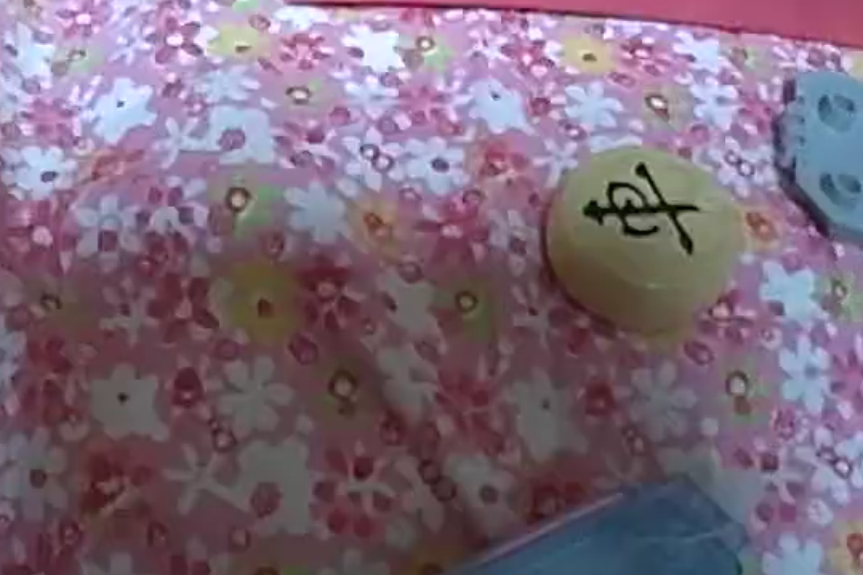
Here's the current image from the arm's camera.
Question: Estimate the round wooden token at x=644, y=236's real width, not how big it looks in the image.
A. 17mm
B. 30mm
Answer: B

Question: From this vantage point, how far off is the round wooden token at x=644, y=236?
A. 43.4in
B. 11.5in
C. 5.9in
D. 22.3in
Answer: C

